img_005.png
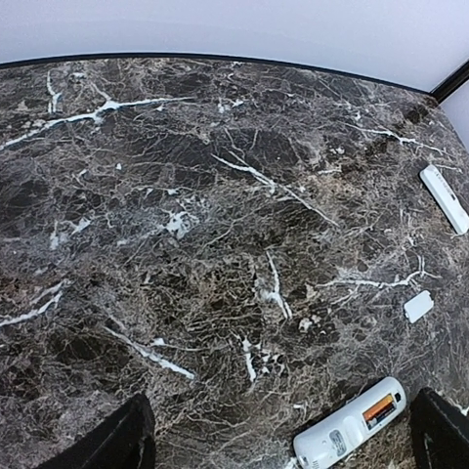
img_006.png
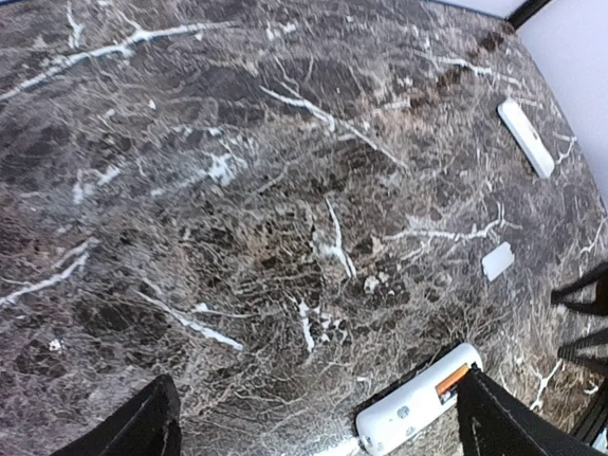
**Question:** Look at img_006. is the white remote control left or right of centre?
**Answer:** right

